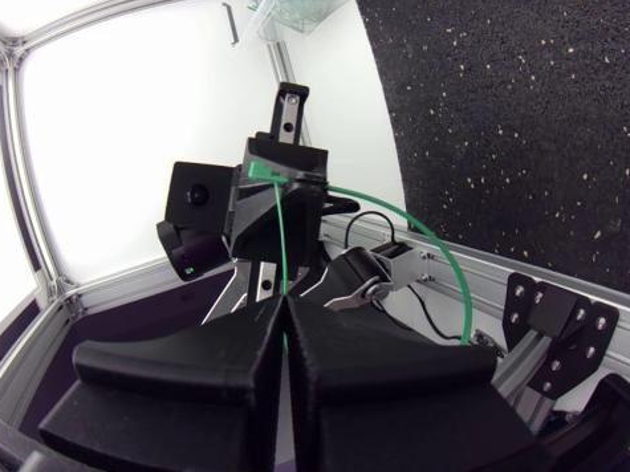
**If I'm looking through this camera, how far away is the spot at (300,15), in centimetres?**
44.7

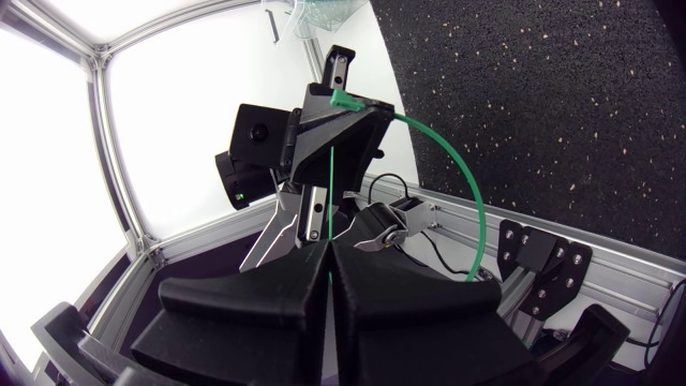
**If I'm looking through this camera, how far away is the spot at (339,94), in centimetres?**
9.7

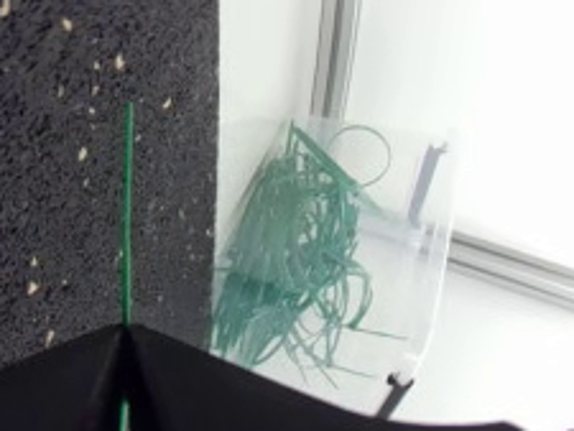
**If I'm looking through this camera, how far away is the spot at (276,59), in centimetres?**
49.2

